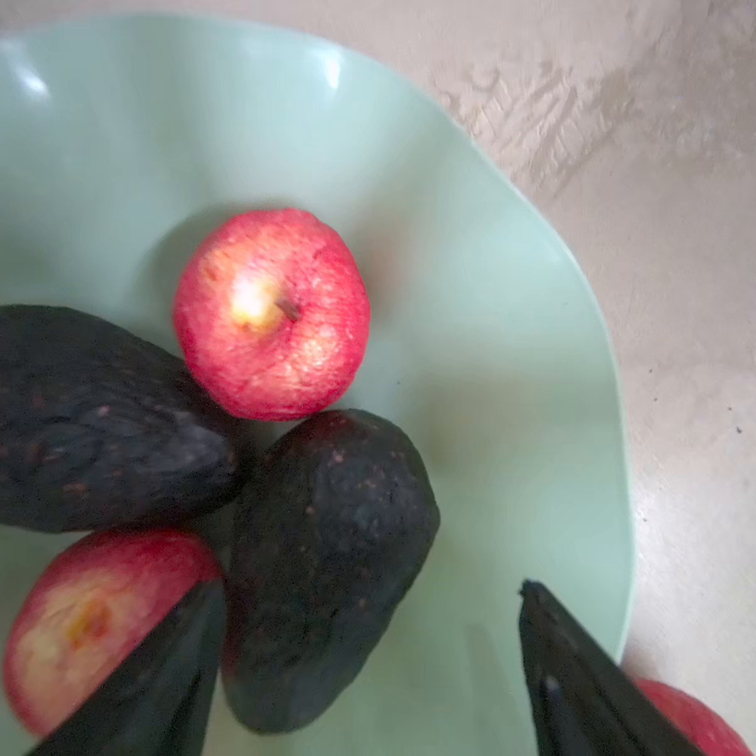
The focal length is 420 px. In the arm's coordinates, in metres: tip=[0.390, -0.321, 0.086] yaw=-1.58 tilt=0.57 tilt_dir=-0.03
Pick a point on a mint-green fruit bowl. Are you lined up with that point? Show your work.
Mint-green fruit bowl: pixel (41, 171)
Where the gripper would land: (366, 592)
Error right in the image: about -0.092 m
Error up in the image: about 0.104 m
Image right, in the arm's axes = (cos(yaw), sin(yaw)) = (cos(-1.58), sin(-1.58)) = (-0.009, -1.000)
Image up, in the arm's axes = (-sin(yaw), cos(yaw)) = (1.000, -0.009)
Move = error right * image right + error up * image up = -0.092 * (-0.009, -1.000) + 0.104 * (1.000, -0.009) = (0.105, 0.091) m
Goal = tip + move = (0.390, -0.321) + (0.105, 0.091) = (0.495, -0.230) m
Distance to move = sqrt(0.105^2 + 0.091^2) = 0.139 m
Lined up (within 0.02 m)? 0.139 >= 0.02, so no
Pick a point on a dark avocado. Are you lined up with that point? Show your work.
Dark avocado: pixel (336, 526)
Where the gripper would land: (366, 592)
Error right in the image: about -0.008 m
Error up in the image: about 0.015 m
Image right, in the arm's axes = (cos(yaw), sin(yaw)) = (cos(-1.58), sin(-1.58)) = (-0.009, -1.000)
Image up, in the arm's axes = (-sin(yaw), cos(yaw)) = (1.000, -0.009)
Move = error right * image right + error up * image up = -0.008 * (-0.009, -1.000) + 0.015 * (1.000, -0.009) = (0.015, 0.008) m
Goal = tip + move = (0.390, -0.321) + (0.015, 0.008) = (0.405, -0.313) m
Distance to move = sqrt(0.015^2 + 0.008^2) = 0.017 m
Lined up (within 0.02 m)? 0.017 < 0.02, so yes
